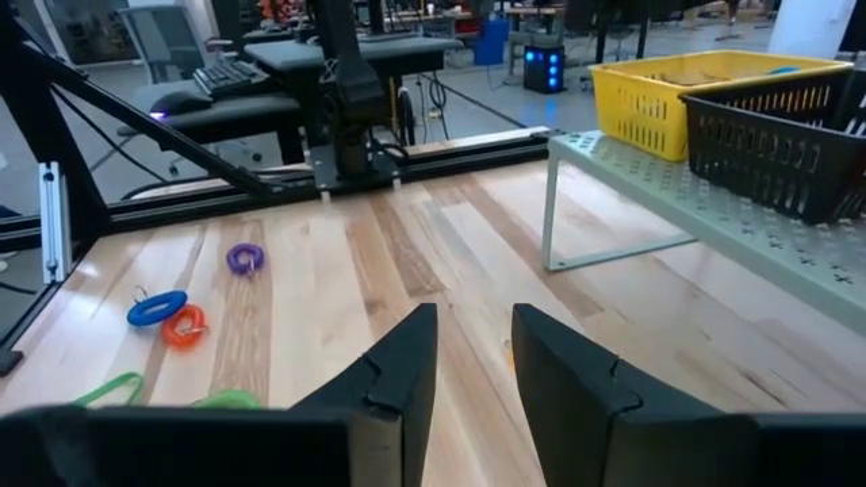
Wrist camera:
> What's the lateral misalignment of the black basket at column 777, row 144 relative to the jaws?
right by 17.2cm
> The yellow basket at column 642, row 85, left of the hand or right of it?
right
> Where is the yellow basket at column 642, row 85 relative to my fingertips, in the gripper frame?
right by 14.2cm, up by 5.3cm, forward by 24.8cm
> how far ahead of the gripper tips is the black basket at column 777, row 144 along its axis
14.1cm
